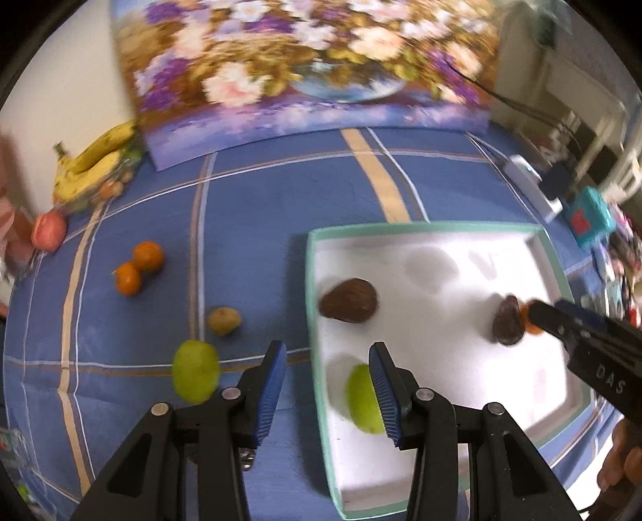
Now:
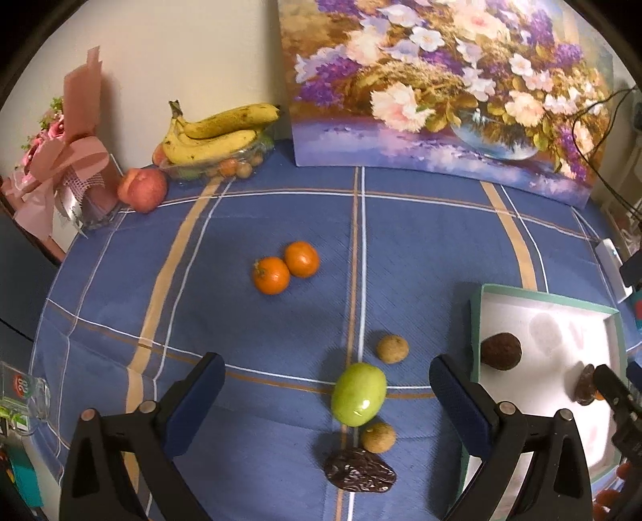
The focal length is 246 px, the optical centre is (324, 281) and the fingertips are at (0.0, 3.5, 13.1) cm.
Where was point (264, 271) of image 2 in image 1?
[119, 277]
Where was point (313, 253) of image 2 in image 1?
[155, 249]
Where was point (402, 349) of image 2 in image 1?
[228, 319]
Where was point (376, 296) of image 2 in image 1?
[213, 274]
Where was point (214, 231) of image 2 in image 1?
[96, 253]
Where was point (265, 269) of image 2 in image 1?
[119, 275]
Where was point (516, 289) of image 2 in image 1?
[369, 227]
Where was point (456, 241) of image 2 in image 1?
[297, 196]
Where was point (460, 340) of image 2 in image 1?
[300, 297]
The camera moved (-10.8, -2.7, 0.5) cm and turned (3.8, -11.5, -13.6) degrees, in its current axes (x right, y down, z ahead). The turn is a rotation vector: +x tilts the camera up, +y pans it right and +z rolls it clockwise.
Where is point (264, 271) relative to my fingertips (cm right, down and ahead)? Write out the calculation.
In image 1: (119, 277)
Lens distortion: too large to triangulate
Depth by eye ≈ 22.0 cm
Right of the camera = (x - centre x) * depth / focal length = (264 - 324) * 22.0 / 246 = -5.4 cm
Down from the camera = (y - centre y) * depth / focal length = (271 - 281) * 22.0 / 246 = -0.9 cm
Offset = (right, down, depth) - fingertips = (-5.4, -0.9, 22.0) - (0.0, 3.5, 13.1) = (-5.4, -4.4, 8.9) cm
Between the fingers? no
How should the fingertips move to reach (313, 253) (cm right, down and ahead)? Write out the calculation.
In image 1: (155, 249)
Lens distortion: too large to triangulate
Depth by eye ≈ 23.2 cm
Right of the camera = (x - centre x) * depth / focal length = (313 - 324) * 23.2 / 246 = -1.0 cm
Down from the camera = (y - centre y) * depth / focal length = (253 - 281) * 23.2 / 246 = -2.6 cm
Offset = (right, down, depth) - fingertips = (-1.0, -2.6, 23.2) - (0.0, 3.5, 13.1) = (-1.0, -6.1, 10.1) cm
Between the fingers? no
